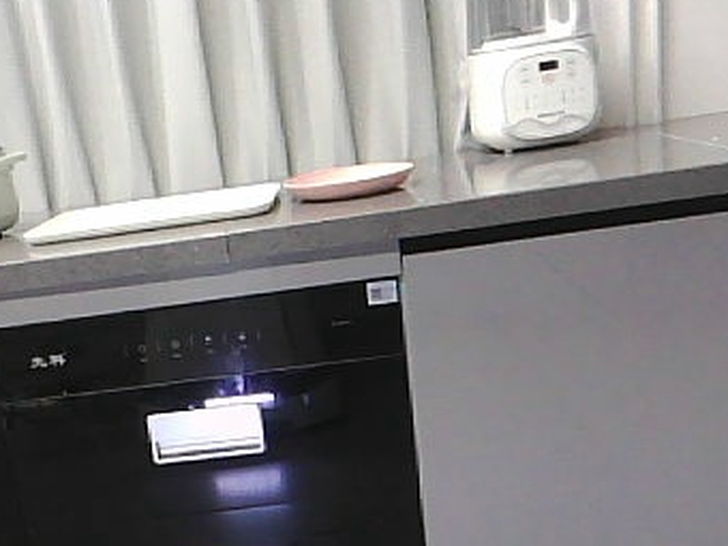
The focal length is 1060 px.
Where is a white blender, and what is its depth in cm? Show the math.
Pixel: (529, 78)
Edge pixels: (472, 51), (594, 51)
Apparent span = 594 − 472 = 122 px
Physical span ≈ 19.2 cm
Depth = focal length × physical span ÷ apparent span = 1060 × 19.2 ÷ 122 = 166.8 cm
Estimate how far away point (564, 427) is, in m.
1.483
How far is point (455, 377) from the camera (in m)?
1.468
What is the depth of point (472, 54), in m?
1.795
